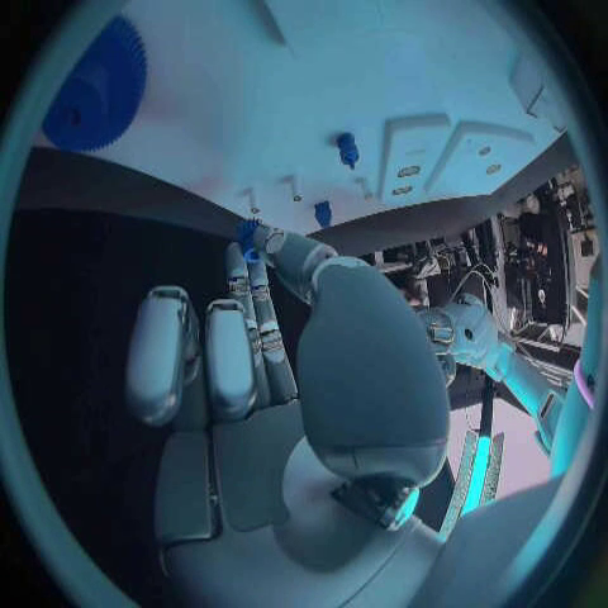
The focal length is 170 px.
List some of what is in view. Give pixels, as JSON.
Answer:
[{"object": "blue gear", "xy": [95, 89]}]

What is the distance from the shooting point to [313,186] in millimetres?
159

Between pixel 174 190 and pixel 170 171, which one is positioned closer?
pixel 170 171

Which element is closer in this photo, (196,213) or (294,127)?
(294,127)

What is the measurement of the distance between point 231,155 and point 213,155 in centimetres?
1.3

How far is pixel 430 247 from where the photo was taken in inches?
39.01

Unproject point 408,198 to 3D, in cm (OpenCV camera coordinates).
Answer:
(15.0, -11.6, 18.9)

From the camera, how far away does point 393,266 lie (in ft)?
4.379

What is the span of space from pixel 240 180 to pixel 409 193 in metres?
0.200

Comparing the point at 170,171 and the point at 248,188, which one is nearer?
the point at 170,171

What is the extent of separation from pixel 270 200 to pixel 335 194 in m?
0.074

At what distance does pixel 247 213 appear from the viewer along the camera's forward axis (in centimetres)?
18.4

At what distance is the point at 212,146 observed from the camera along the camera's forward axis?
0.282 feet

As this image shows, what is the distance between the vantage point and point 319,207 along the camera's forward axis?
195 mm

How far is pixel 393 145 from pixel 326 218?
107 millimetres

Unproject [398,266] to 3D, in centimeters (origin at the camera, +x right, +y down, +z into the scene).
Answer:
(85.4, -25.3, 131.2)

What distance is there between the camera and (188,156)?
8.5cm

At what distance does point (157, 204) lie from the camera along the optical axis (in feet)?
0.402
